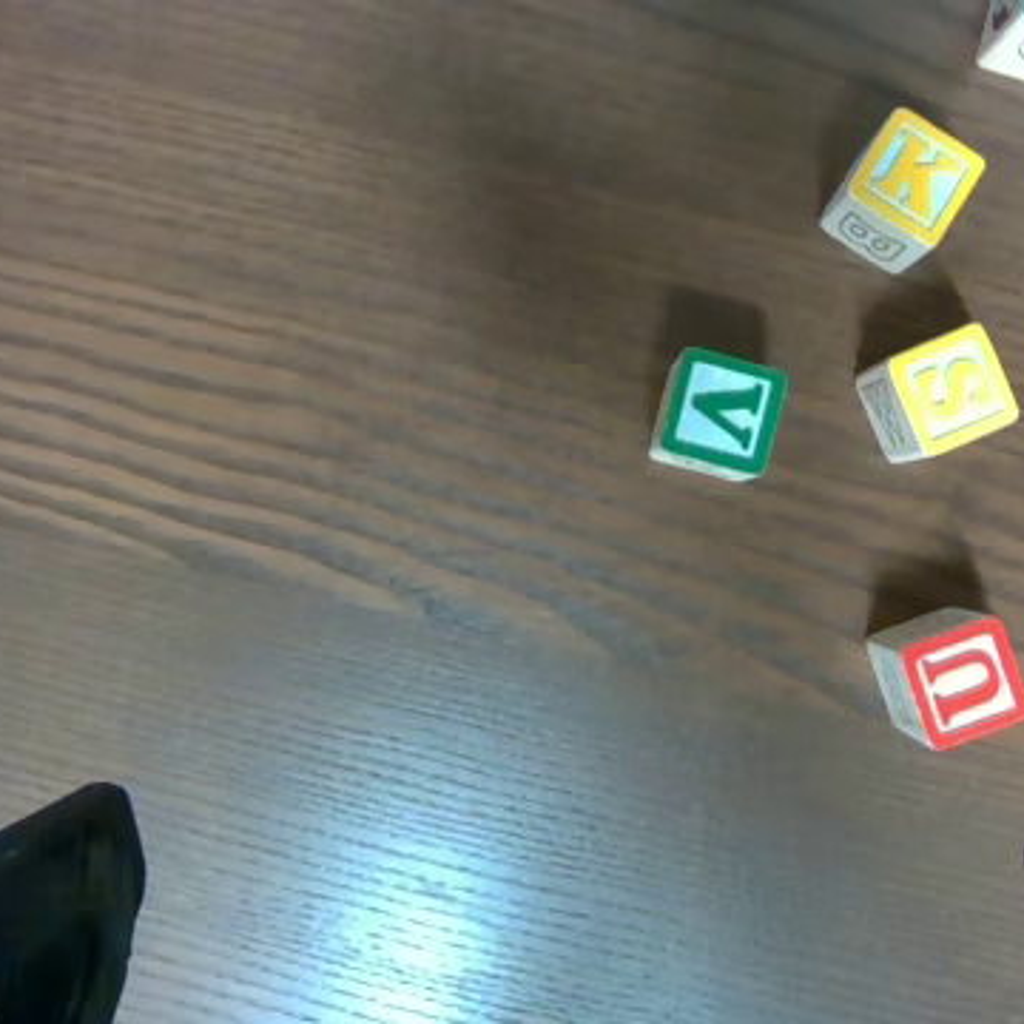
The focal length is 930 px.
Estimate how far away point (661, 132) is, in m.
0.289
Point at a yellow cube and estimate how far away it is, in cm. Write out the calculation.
Position in the image: (934, 393)
Endpoints: (874, 423), (1003, 370)
Span in the image = √((1003 − 874)² + (423 − 370)²) = 139 px
Actual span ≈ 3.8 cm
Depth = focal length × actual span / span in the image = 930 × 3.8 / 139 = 25.4 cm
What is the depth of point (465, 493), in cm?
28.6
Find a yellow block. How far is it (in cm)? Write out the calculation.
Position in the image: (917, 174)
Endpoints: (872, 149), (963, 207)
Span in the image = √((963 − 872)² + (207 − 149)²) = 108 px
Actual span ≈ 3.1 cm
Depth = focal length × actual span / span in the image = 930 × 3.1 / 108 = 26.7 cm
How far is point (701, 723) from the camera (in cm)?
28.6
